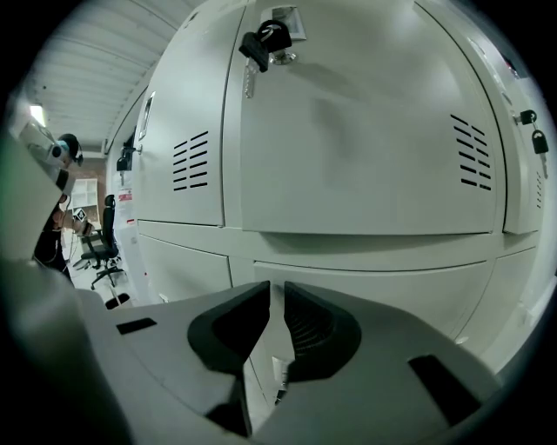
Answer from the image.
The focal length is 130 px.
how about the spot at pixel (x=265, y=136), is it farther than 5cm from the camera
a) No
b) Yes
b

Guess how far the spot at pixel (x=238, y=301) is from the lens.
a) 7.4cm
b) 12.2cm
a

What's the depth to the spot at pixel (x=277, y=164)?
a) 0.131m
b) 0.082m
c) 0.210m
b

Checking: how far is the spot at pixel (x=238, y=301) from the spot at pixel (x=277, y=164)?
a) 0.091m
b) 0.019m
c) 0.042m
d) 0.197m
a

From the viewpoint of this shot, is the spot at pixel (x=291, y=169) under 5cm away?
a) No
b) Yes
a

